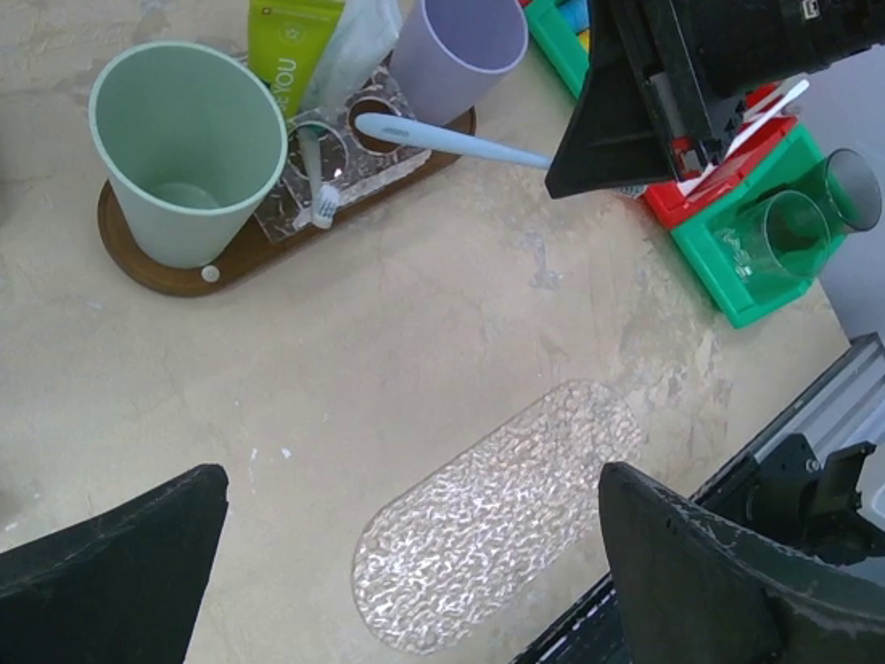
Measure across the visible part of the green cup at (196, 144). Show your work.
Physical size ≈ 8.7 cm
Endpoints: (110, 179), (279, 112)
Size in pixels = √((279 - 110)² + (179 - 112)²) = 182 px
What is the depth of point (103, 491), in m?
0.39
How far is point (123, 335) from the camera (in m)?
0.41
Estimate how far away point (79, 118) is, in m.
0.42
